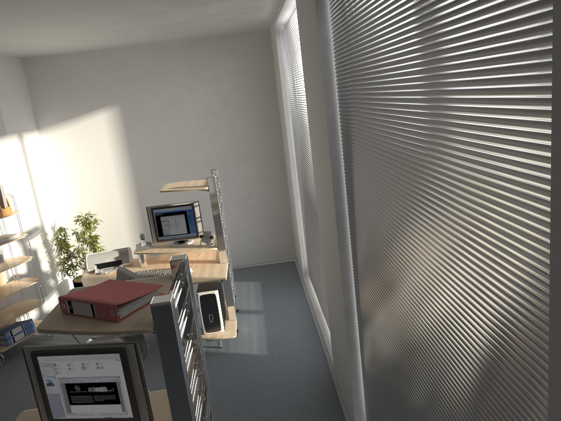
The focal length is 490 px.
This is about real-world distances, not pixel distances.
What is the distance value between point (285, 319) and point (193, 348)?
2.80 meters

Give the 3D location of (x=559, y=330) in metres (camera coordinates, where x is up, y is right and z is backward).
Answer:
(-0.19, 0.43, -0.75)

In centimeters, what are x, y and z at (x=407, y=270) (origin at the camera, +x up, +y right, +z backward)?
(-22, 46, -176)

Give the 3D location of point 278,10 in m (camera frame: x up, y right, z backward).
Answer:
(1.88, -0.02, -4.58)

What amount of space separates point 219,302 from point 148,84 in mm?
3038

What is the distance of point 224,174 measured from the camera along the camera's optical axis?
6304 mm

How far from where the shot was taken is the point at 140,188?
626 cm

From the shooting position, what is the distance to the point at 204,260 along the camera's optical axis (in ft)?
15.6

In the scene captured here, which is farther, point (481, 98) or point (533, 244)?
point (481, 98)

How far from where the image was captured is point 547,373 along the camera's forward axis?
0.94 meters

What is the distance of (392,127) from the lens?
5.62 feet

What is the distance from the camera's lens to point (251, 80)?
19.9 ft

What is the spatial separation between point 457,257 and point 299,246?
4.50 meters

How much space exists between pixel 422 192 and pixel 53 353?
1623 mm

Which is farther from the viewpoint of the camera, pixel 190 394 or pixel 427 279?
pixel 190 394

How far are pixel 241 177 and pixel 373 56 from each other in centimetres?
459

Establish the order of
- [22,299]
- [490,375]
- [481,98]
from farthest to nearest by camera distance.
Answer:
[22,299] > [490,375] > [481,98]

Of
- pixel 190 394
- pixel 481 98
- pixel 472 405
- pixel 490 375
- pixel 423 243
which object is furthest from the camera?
pixel 190 394

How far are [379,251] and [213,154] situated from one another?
173 inches

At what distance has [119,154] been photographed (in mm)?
6150

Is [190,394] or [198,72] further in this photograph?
[198,72]

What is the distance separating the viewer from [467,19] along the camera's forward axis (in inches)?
41.6

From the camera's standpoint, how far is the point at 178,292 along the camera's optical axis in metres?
2.07
